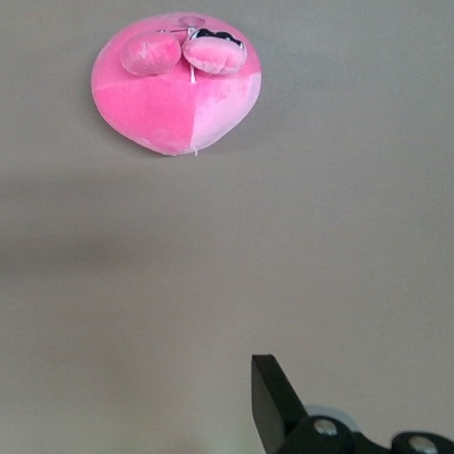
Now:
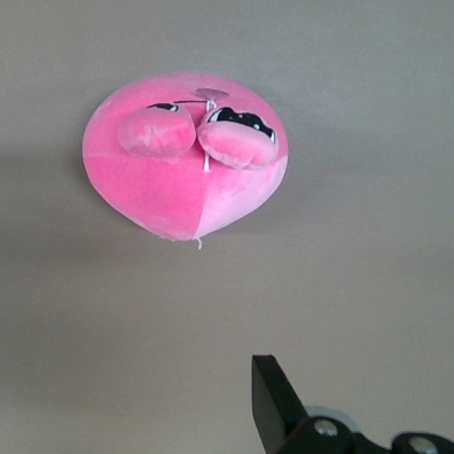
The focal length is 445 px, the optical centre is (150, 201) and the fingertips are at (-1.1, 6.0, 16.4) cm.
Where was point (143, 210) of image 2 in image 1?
[147, 126]
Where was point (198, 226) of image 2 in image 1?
[192, 133]
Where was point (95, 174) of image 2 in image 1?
[104, 104]
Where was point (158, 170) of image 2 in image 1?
[155, 87]
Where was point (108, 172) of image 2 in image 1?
[115, 99]
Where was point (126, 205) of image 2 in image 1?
[132, 125]
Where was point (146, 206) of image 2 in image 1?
[148, 122]
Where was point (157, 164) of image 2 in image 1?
[153, 83]
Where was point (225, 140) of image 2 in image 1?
[203, 49]
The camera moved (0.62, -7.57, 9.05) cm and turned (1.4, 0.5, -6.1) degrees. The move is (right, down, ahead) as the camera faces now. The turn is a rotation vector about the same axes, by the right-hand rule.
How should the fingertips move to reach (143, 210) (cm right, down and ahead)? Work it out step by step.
In image 1: (147, 126)
Lens distortion: small
Corrected for the turn = (147, 126) rotated by (-1.4, -0.5, 6.1) degrees = (151, 137)
Parallax in y = 137 - 210 = -73 px
Pixels from centre = 137 - 201 = -64 px
Depth = (focal length × move down - pixels from centre × move ahead) / parallax = (445 × (-7.57) - (-64) × 9.05) / (-73) = (-3368.65 - (-579.2)) / (-73) = -2789.45 / (-73) = 38.2 cm
Right of the camera = (x - centre x) × depth / focal length = (143 - 150) × 38.2 / 445 = -0.6 cm
Down from the camera = (y - centre y) × depth / focal length = (210 - 201) × 38.2 / 445 = 0.8 cm
Offset = (right, down, depth) - fingertips = (-0.6, 0.8, 38.2) - (-1.1, 6.0, 16.4) = (0.5, -5.2, 21.8) cm
Between the fingers? no
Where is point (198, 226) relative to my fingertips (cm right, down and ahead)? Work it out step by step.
In image 1: (192, 133)
Lens distortion: small
Corrected for the turn = (192, 133) rotated by (-1.4, -0.5, 6.1) degrees = (194, 149)
Parallax in y = 149 - 226 = -77 px
Pixels from centre = 149 - 201 = -52 px
Depth = (focal length × move down - pixels from centre × move ahead) / parallax = (445 × (-7.57) - (-52) × 9.05) / (-77) = (-3368.65 - (-470.6)) / (-77) = -2898.05 / (-77) = 37.6 cm
Right of the camera = (x - centre x) × depth / focal length = (198 - 150) × 37.6 / 445 = 4.1 cm
Down from the camera = (y - centre y) × depth / focal length = (226 - 201) × 37.6 / 445 = 2.1 cm
Offset = (right, down, depth) - fingertips = (4.1, 2.1, 37.6) - (-1.1, 6.0, 16.4) = (5.2, -3.9, 21.2) cm
Between the fingers? no
